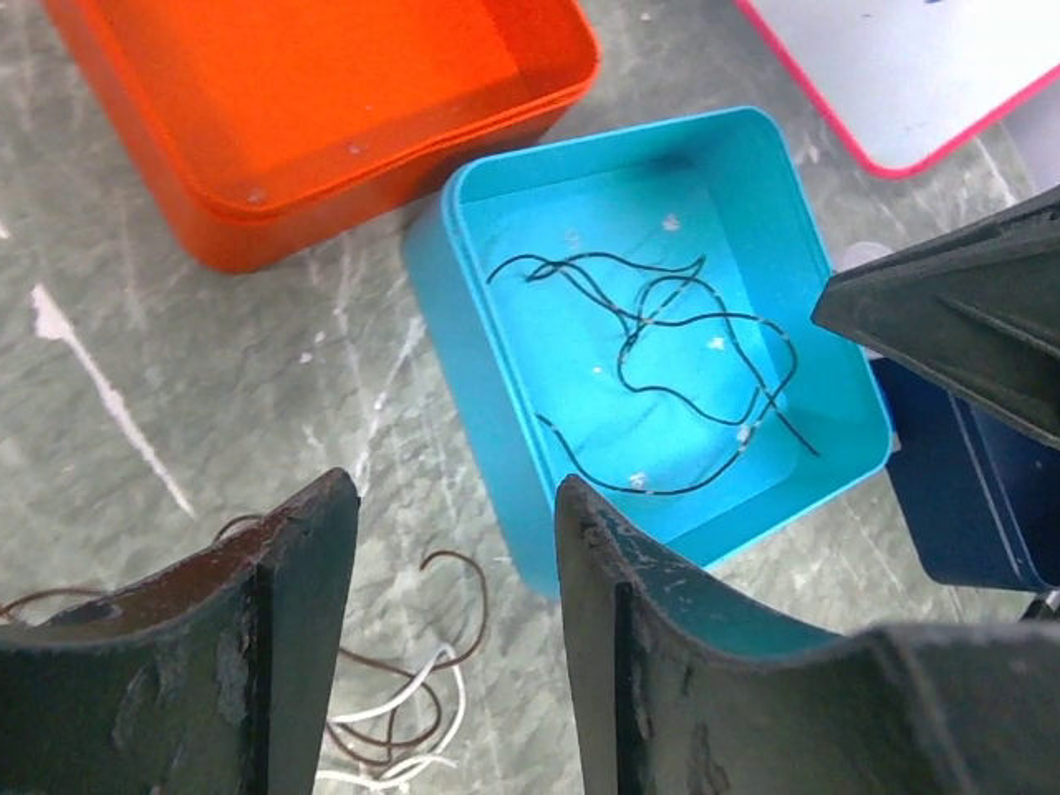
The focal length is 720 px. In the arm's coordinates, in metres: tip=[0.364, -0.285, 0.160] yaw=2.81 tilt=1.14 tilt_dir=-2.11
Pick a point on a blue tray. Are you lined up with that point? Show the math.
Blue tray: at (673, 191)
Going straight down, the gripper lands at: (319, 516)
Gap right in the image ≈ 0.175 m
Gap up in the image ≈ 0.174 m
Image right, in the arm's axes = (cos(yaw), sin(yaw)) = (cos(2.81), sin(2.81)) = (-0.946, 0.326)
Image up, in the arm's axes = (-sin(yaw), cos(yaw)) = (-0.326, -0.946)
Move = gap right · image right + gap up · image up = 0.175 · (-0.946, 0.326) + 0.174 · (-0.326, -0.946) = (-0.222, -0.108) m
Target = tip + move = (0.364, -0.285) + (-0.222, -0.108) = (0.142, -0.393) m
Length of the move = √((-0.222)² + (-0.108)²) = 0.247 m
Lined up (within 0.02 m)? 0.247 ≥ 0.02, so no
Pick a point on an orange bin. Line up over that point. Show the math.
Orange bin: at (302, 111)
Going straight down, the gripper lands at: (319, 516)
Gap right in the image ≈ -0.019 m
Gap up in the image ≈ 0.170 m
Image right, in the arm's axes = (cos(yaw), sin(yaw)) = (cos(2.81), sin(2.81)) = (-0.946, 0.326)
Image up, in the arm's axes = (-sin(yaw), cos(yaw)) = (-0.326, -0.946)
Move = gap right · image right + gap up · image up = -0.019 · (-0.946, 0.326) + 0.170 · (-0.326, -0.946) = (-0.037, -0.167) m
Target = tip + move = (0.364, -0.285) + (-0.037, -0.167) = (0.327, -0.452) m
Length of the move = √((-0.037)² + (-0.167)²) = 0.171 m
Lined up to begin with (within 0.02 m)? 0.171 ≥ 0.02, so no
